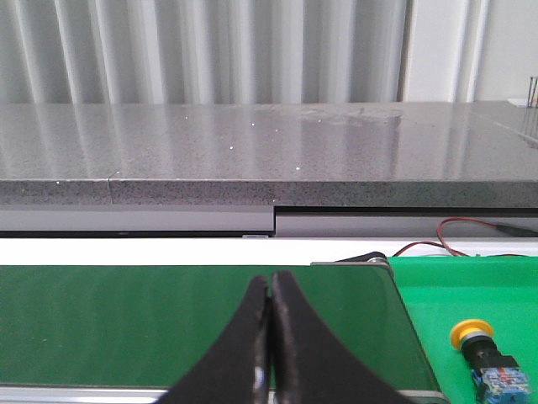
(1) how far left or right do the fingers have to go to be in line with the dark green conveyor belt at <168, 321>
Reply in plain English.
Solution: Estimate: 3.3 inches to the left.
(2) Q: in the end effector's frame, how should the end effector translate to align with the button at <486, 353>? Reply in plain English.
Solution: That's 7.0 inches to the right and 7.0 inches down.
(3) Give the depth of the dark green conveyor belt at <168, 321> relative to the camera. Reply in plain English.
Solution: Somewhere near 13.1 inches.
(4) What is the projected distance from the fingertips to the button at <486, 353> along the approach direction? Reply in plain English.
Solution: 7.2 inches along the approach axis.
